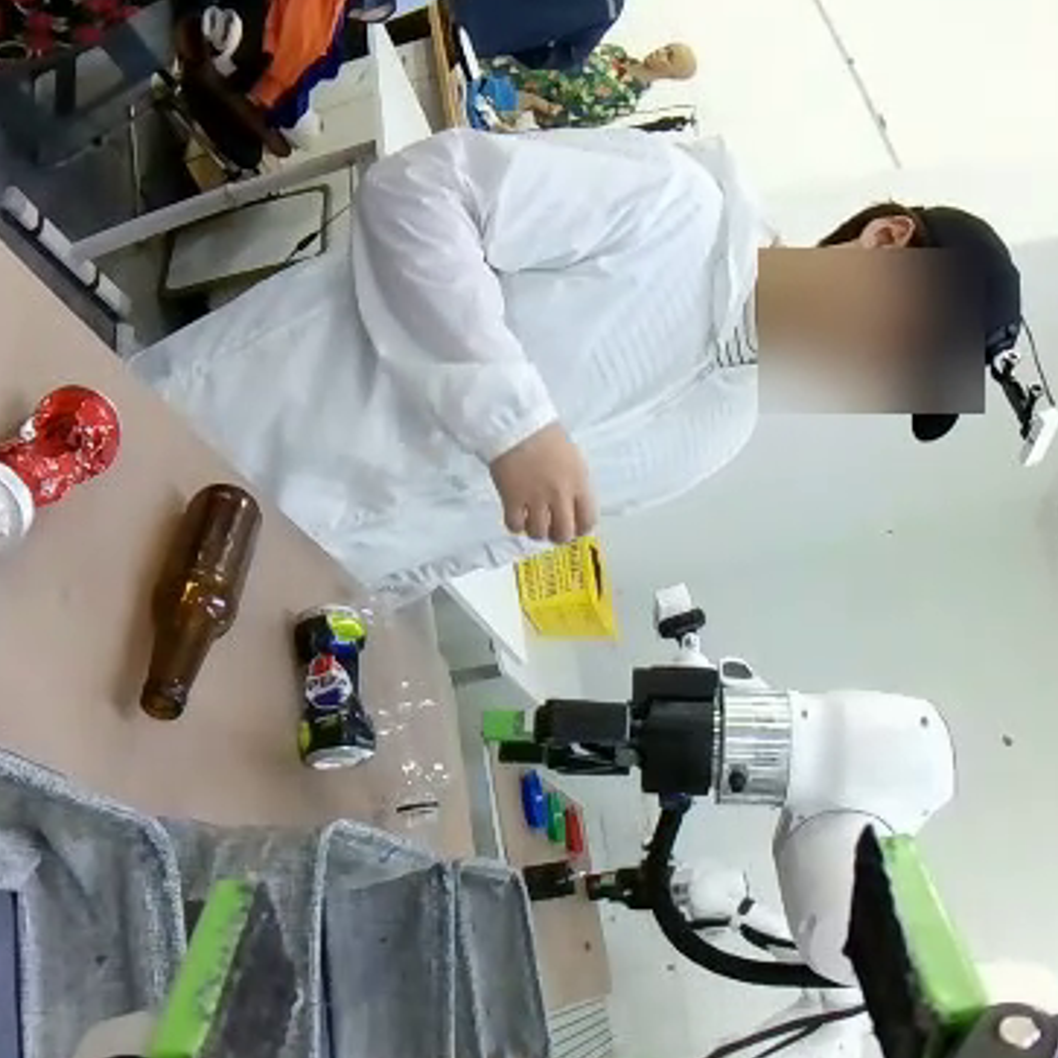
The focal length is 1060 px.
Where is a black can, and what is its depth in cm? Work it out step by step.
Pixel: (327, 639)
Edges: (332, 607), (337, 767)
Apparent size = √((337 − 332)² + (767 − 607)²) = 160 px
Physical size ≈ 13.0 cm
Depth = focal length × physical size / apparent size = 1060 × 13.0 / 160 = 86.1 cm
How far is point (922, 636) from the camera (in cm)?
393.4
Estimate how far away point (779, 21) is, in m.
4.05
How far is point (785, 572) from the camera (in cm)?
423.0
